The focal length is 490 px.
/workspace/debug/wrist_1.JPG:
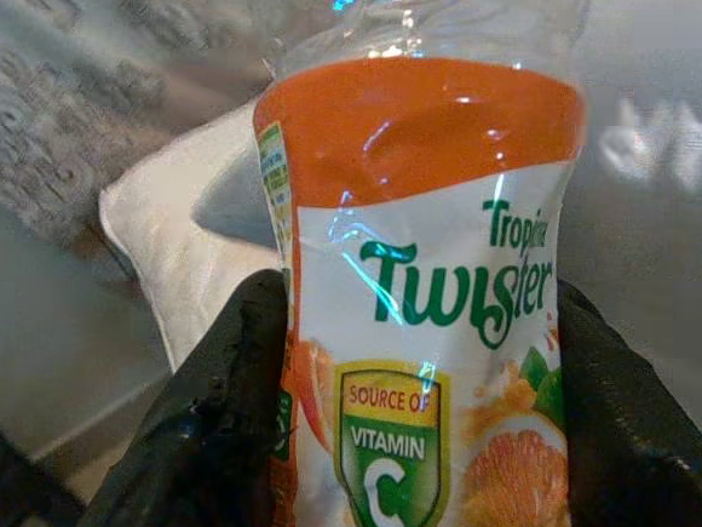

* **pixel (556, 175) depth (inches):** 3
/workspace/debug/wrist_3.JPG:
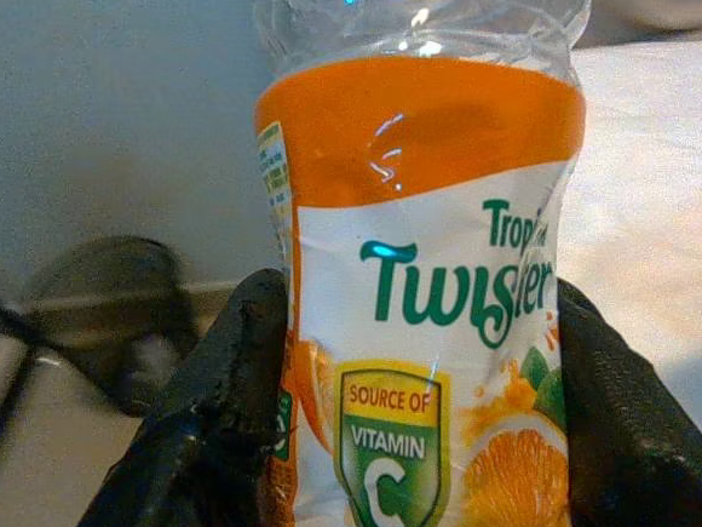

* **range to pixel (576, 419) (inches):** 3
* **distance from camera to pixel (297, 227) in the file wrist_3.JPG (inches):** 3
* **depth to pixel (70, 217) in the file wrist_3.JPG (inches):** 33
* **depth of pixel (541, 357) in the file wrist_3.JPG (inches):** 3
